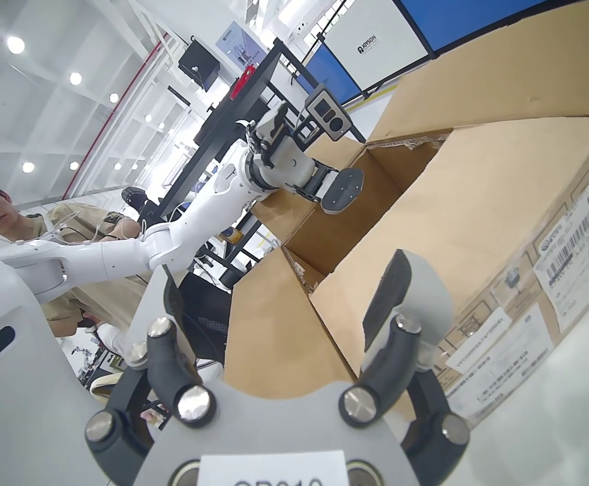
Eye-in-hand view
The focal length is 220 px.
The surface at <324, 319> is farther from the camera than the surface at <465, 254> by 6.8 centimetres.
Between the surface at <153, 375> and the surface at <257, 305>, the one that comes first in depth is the surface at <153, 375>.
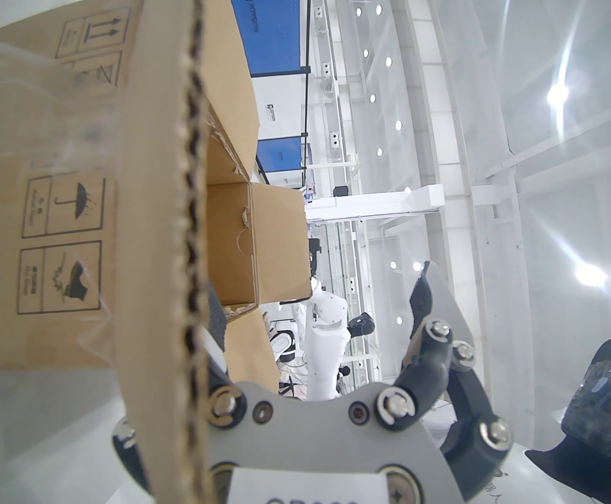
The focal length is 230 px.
Between the surface at <460, 125> and the surface at <521, 236>, the one that comes first in depth is the surface at <521, 236>.
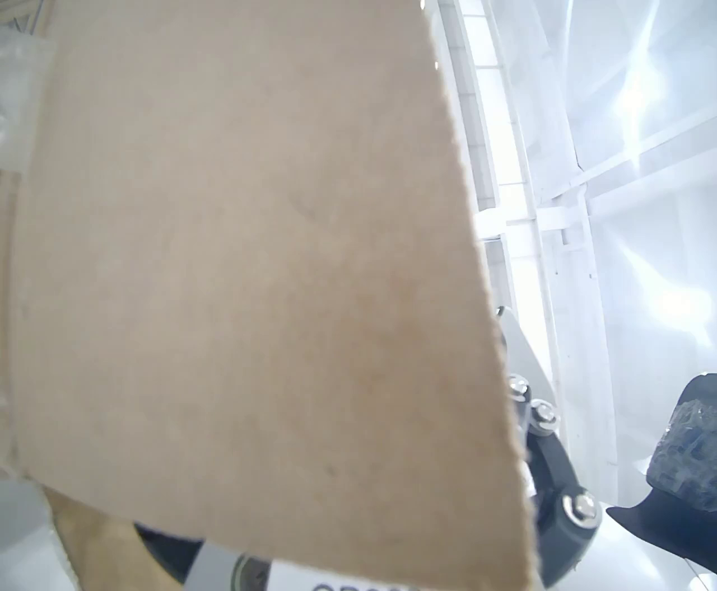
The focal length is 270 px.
Between the surface at <613, 359> and the surface at <632, 150>, the one that comes first in depth is the surface at <632, 150>.
